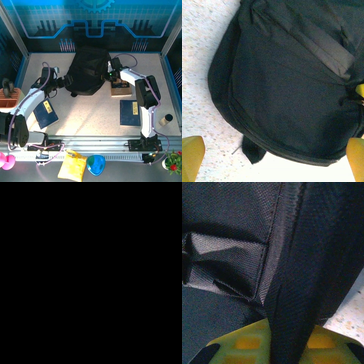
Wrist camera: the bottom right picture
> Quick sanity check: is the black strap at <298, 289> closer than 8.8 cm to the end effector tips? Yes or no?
Yes.
